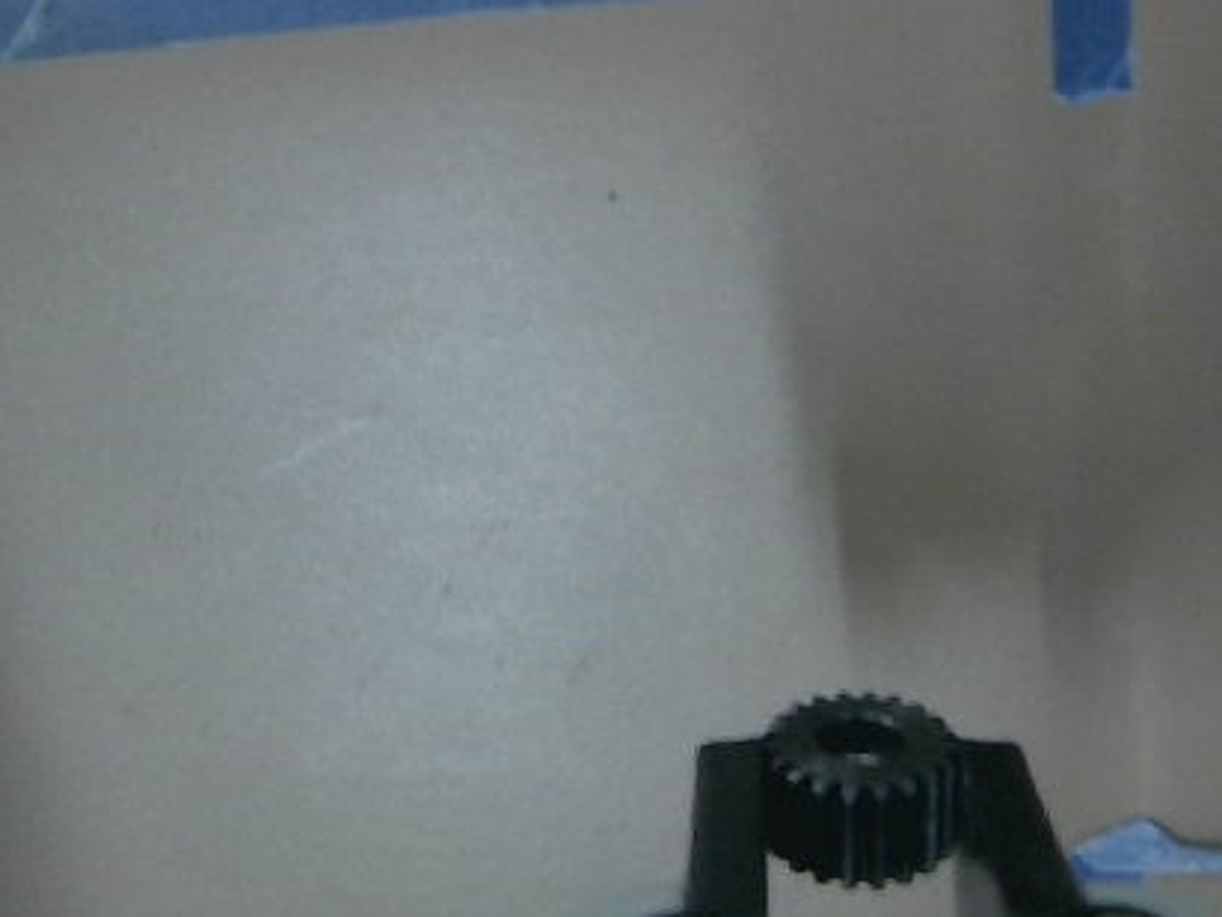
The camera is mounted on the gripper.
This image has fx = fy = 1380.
width of the small black toothed bearing gear?
A: 2.1 centimetres
B: 3.8 centimetres
A

What's the z-distance of the small black toothed bearing gear from the camera?
A: 37.8 centimetres
B: 23.7 centimetres
C: 14.9 centimetres
C

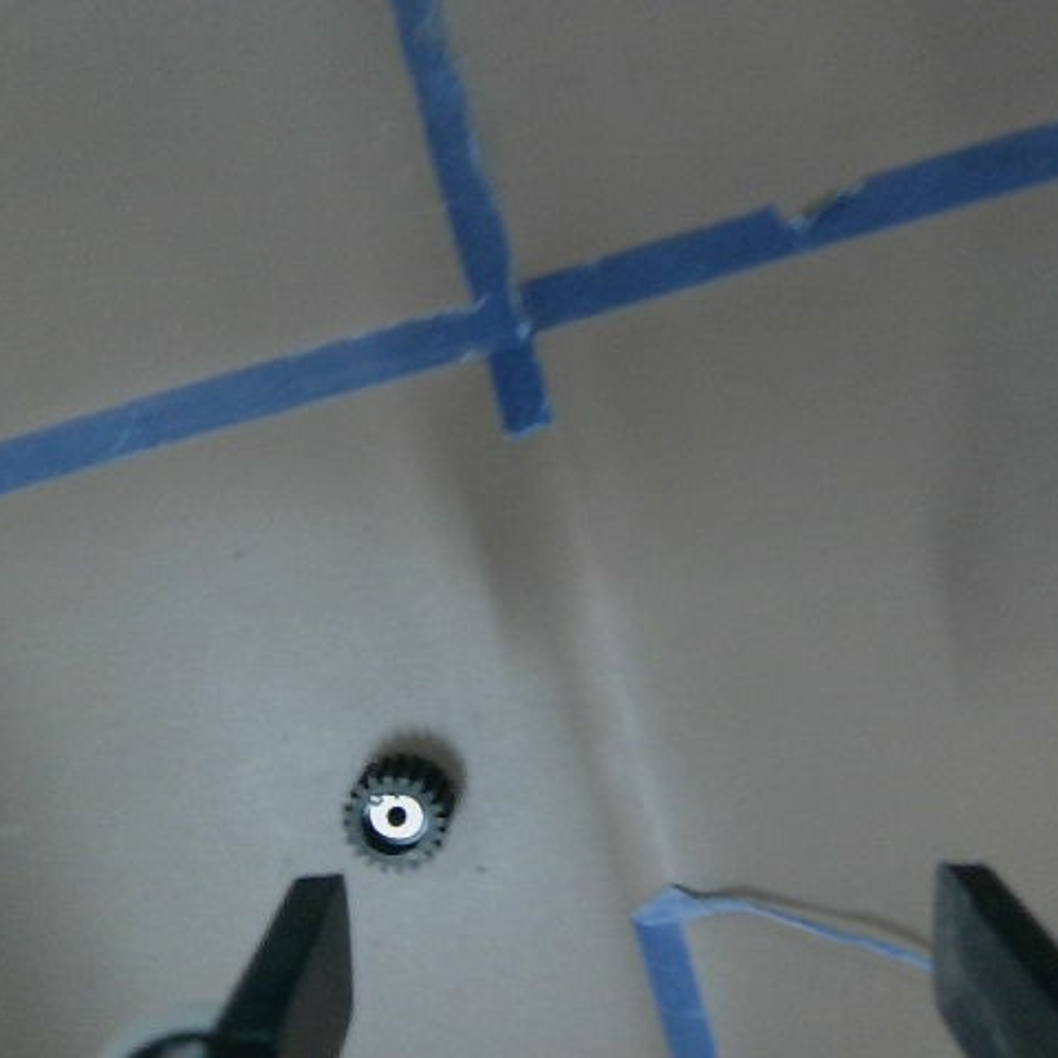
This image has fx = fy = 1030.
What's the z-distance of the small black toothed bearing gear from the camera?
A: 38.2 centimetres
B: 21.1 centimetres
C: 11.7 centimetres
D: 6.5 centimetres
B

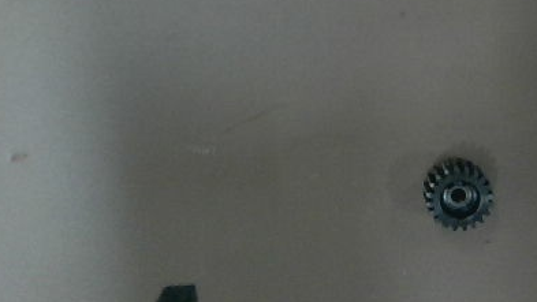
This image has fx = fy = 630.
What's the z-distance of the small black toothed bearing gear from the camera?
A: 42.1 centimetres
B: 21.1 centimetres
B

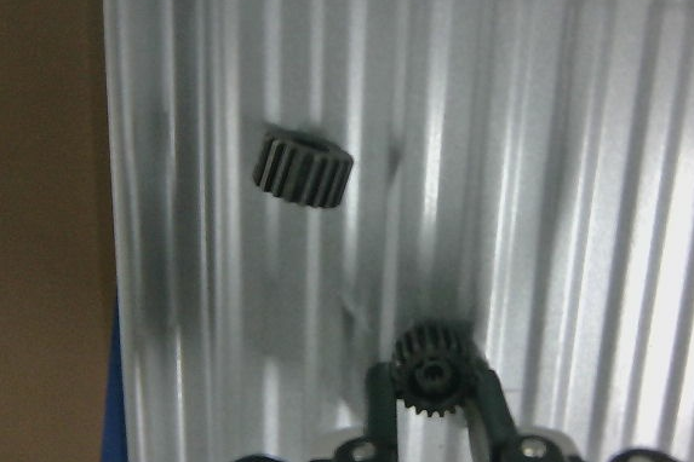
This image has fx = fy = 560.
What's the z-distance of the small black toothed bearing gear near (431, 365) from the camera?
A: 9.2 centimetres
B: 14.6 centimetres
C: 37.4 centimetres
D: 23.4 centimetres
B

